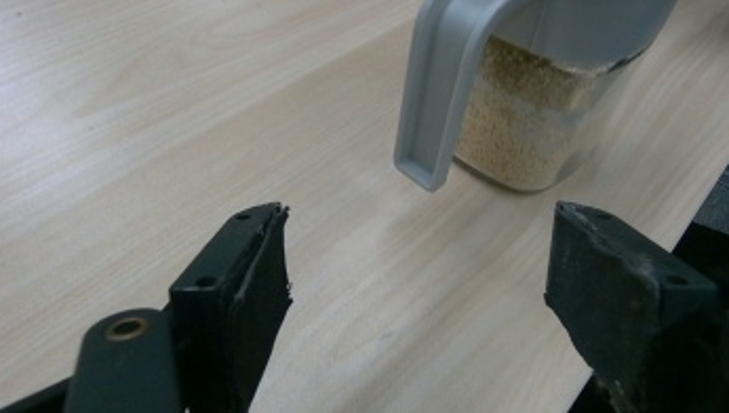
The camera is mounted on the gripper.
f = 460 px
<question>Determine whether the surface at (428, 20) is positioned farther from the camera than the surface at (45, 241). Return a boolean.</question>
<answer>False</answer>
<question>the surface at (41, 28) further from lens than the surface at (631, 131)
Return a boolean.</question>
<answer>True</answer>
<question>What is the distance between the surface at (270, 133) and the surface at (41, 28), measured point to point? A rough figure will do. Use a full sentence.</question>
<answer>The segment joining the surface at (270, 133) and the surface at (41, 28) has a length of 18 centimeters.</answer>
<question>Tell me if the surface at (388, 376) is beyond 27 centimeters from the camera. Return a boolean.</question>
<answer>False</answer>
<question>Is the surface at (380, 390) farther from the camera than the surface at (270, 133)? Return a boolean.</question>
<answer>False</answer>
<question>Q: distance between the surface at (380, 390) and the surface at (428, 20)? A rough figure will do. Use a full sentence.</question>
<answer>As the crow flies, the surface at (380, 390) to the surface at (428, 20) is 12 centimeters.</answer>
